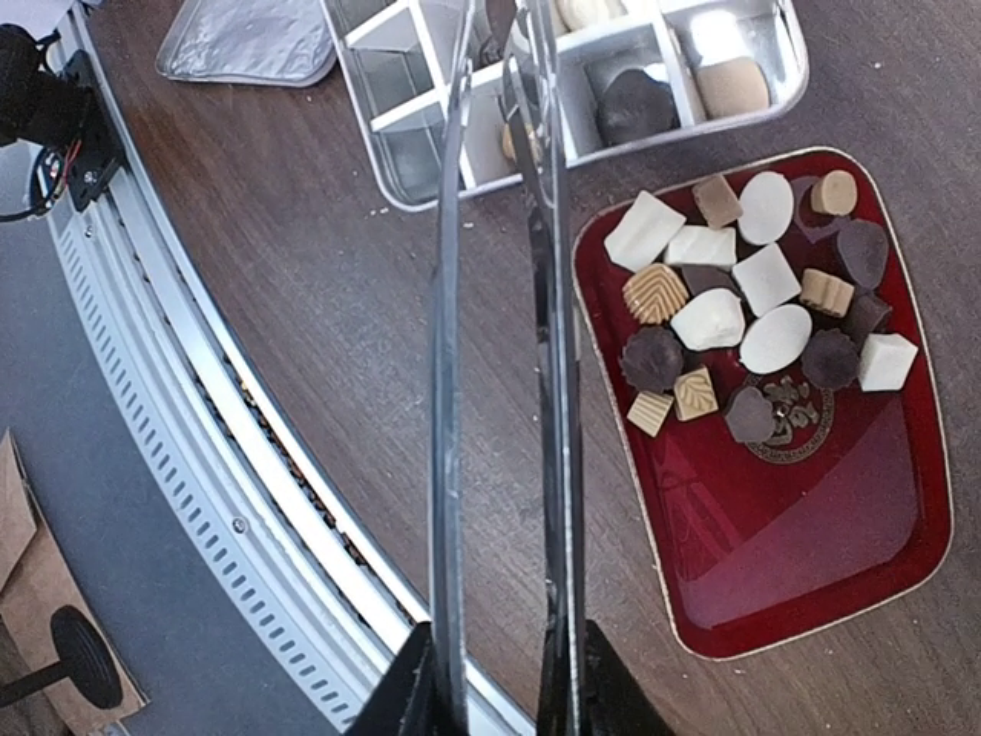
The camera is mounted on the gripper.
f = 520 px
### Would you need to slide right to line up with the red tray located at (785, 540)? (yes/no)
Yes.

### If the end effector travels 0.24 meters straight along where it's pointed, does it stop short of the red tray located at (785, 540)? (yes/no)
No.

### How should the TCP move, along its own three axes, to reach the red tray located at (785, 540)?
Right: 0.150 meters, then down: 0.093 meters, then forward: 0.117 meters.

